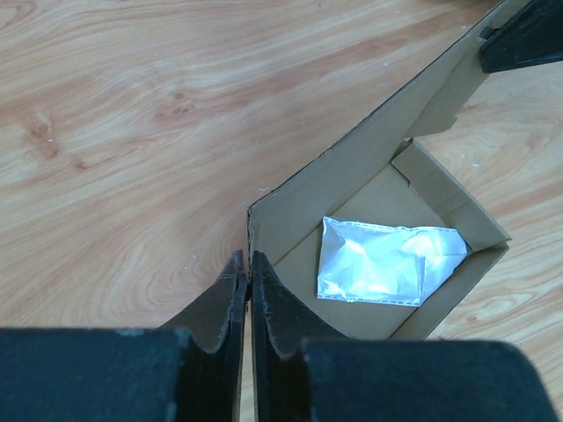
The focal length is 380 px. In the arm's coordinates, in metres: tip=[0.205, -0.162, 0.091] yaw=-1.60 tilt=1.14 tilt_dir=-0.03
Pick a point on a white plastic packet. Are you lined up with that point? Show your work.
White plastic packet: pixel (386, 264)
Spot straight below the gripper: (245, 277)
Gap right in the picture ≈ 0.084 m
Gap up in the picture ≈ 0.009 m
Picture right, in the arm's axes = (cos(yaw), sin(yaw)) = (cos(-1.60), sin(-1.60)) = (-0.029, -1.000)
Picture up, in the arm's axes = (-sin(yaw), cos(yaw)) = (1.000, -0.029)
Move = gap right × picture right + gap up × picture up = 0.084 × (-0.029, -1.000) + 0.009 × (1.000, -0.029) = (0.007, -0.084) m
Goal = tip + move = (0.205, -0.162) + (0.007, -0.084) = (0.212, -0.246) m
Distance to move = √(0.007² + (-0.084)²) = 0.084 m
Lined up (within 0.02 m)? 0.084 ≥ 0.02, so no
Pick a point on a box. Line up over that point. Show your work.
Box: pixel (376, 180)
Spot straight below the gripper: (245, 277)
Gap right in the picture ≈ 0.082 m
Gap up in the picture ≈ 0.062 m
Picture right, in the arm's axes = (cos(yaw), sin(yaw)) = (cos(-1.60), sin(-1.60)) = (-0.029, -1.000)
Picture up, in the arm's axes = (-sin(yaw), cos(yaw)) = (1.000, -0.029)
Move = gap right × picture right + gap up × picture up = 0.082 × (-0.029, -1.000) + 0.062 × (1.000, -0.029) = (0.060, -0.084) m
Goal = tip + move = (0.205, -0.162) + (0.060, -0.084) = (0.265, -0.246) m
Distance to move = √(0.060² + (-0.084)²) = 0.103 m
Lined up before the move (within 0.02 m)? 0.103 ≥ 0.02, so no
